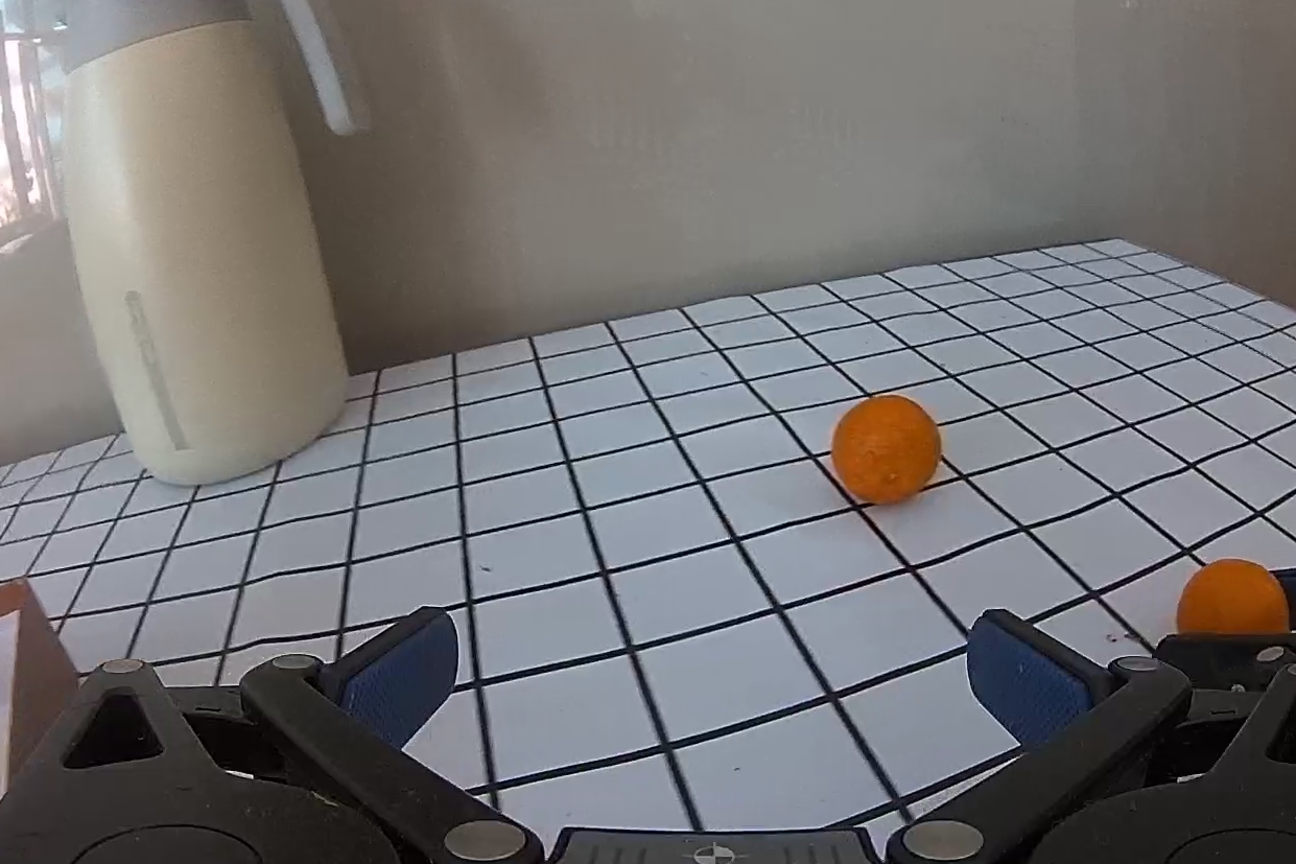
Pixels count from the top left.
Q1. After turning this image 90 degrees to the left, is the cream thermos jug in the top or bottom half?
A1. Bottom

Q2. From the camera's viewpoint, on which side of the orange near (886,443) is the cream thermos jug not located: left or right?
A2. Right

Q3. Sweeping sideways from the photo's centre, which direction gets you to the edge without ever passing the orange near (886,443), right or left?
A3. Left

